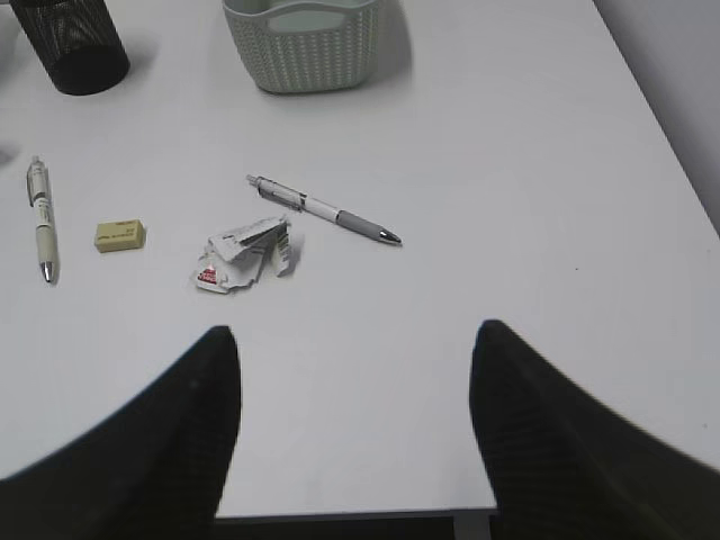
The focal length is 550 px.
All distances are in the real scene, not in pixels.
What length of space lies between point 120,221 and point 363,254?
20.2 centimetres

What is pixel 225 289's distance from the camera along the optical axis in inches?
15.88

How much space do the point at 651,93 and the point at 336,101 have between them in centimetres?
30.2

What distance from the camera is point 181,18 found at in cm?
63.1

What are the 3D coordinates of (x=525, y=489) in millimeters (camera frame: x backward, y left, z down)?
(-90, -27, 39)

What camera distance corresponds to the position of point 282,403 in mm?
350

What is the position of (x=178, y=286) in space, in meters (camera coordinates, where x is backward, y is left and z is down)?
(-0.409, 0.135, 0.027)

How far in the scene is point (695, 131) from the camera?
0.474m

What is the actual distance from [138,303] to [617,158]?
398mm

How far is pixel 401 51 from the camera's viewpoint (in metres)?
0.574

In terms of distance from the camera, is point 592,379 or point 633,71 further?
point 633,71

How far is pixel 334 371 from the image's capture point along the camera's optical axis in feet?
1.185

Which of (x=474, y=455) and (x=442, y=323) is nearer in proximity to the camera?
(x=474, y=455)

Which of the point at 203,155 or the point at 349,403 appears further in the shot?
the point at 203,155

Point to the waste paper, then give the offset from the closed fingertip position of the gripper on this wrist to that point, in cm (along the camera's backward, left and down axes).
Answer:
(243, 252), offset (-27.6, 8.4, -2.3)

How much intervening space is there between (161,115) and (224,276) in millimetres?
210

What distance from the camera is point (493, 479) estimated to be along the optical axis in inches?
4.25

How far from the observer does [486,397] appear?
10.9 centimetres
